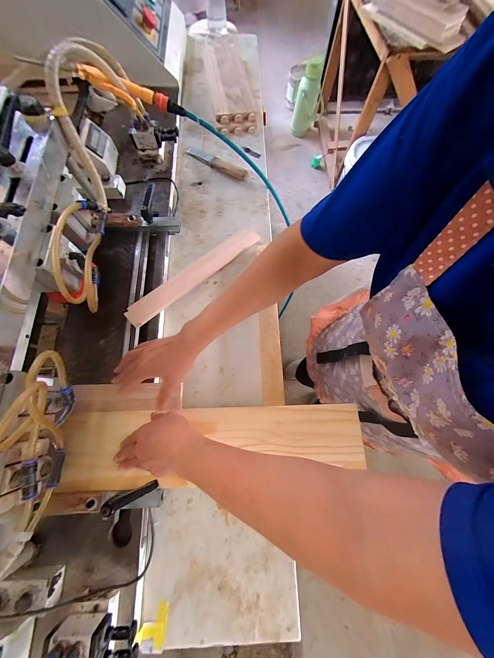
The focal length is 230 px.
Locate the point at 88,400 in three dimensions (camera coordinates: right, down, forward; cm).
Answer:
(-27.9, 12.6, 41.2)

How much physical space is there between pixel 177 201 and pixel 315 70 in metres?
2.108

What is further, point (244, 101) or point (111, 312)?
point (244, 101)

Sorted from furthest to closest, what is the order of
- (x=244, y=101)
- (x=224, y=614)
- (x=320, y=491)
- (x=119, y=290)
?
1. (x=244, y=101)
2. (x=119, y=290)
3. (x=224, y=614)
4. (x=320, y=491)

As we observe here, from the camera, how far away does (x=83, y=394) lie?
41.5cm

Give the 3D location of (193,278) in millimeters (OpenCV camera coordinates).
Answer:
(-117, -111, 513)

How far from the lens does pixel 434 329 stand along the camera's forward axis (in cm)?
19.7

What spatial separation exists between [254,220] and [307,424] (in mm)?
484

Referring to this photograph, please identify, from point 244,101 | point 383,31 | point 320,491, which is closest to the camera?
point 320,491

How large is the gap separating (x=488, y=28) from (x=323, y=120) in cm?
252.9

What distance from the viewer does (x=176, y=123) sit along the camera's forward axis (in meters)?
0.646

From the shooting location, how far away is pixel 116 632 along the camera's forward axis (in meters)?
0.305

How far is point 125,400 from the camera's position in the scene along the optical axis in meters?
0.414

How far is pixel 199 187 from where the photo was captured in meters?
0.617

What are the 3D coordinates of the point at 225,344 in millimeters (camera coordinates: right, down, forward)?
(-44, 32, 490)

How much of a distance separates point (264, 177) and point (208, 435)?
0.628 m

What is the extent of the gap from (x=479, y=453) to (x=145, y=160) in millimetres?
793

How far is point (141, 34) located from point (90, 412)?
3.003 ft

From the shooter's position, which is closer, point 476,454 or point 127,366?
point 476,454

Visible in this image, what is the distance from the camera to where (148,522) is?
394 millimetres

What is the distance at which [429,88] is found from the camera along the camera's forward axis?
17.7 centimetres

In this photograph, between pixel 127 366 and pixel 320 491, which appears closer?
pixel 320 491

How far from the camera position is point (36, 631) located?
0.333 m
